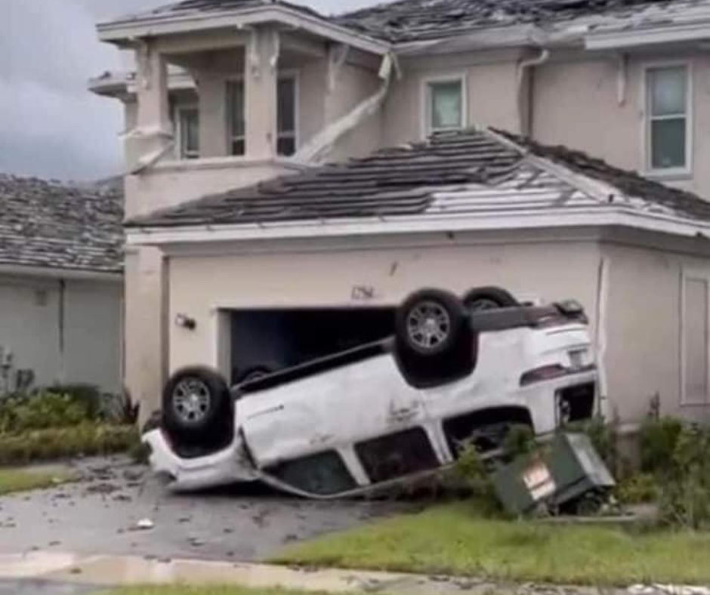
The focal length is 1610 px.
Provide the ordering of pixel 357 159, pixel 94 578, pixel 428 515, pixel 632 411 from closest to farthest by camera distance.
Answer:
1. pixel 94 578
2. pixel 428 515
3. pixel 632 411
4. pixel 357 159

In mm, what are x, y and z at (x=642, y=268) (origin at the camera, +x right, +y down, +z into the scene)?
(3540, -358, 19875)

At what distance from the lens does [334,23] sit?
24906 mm

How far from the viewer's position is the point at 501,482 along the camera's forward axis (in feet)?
52.4

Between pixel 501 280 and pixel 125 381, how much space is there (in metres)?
10.9

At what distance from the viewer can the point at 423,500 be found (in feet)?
58.2

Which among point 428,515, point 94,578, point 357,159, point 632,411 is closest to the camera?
point 94,578

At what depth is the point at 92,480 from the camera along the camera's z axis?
20.5 meters

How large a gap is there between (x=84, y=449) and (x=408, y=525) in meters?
9.72

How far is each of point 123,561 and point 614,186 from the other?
8668 mm

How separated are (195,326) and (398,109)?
238 inches

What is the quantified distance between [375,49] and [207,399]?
8.94 meters

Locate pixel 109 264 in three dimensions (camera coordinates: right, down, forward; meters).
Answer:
(-4.82, -0.64, 31.62)

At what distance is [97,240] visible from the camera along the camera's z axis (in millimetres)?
32812

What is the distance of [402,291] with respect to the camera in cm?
2009

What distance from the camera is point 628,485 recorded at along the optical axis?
17453 mm

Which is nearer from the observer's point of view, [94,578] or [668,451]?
[94,578]

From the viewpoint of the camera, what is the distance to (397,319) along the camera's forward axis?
688 inches

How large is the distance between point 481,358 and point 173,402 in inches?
148

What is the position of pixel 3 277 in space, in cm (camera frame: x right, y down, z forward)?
(-641, -37, 2944)

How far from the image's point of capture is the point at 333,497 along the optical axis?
18.2m

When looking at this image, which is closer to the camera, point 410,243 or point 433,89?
point 410,243

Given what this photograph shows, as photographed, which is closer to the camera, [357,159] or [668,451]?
[668,451]
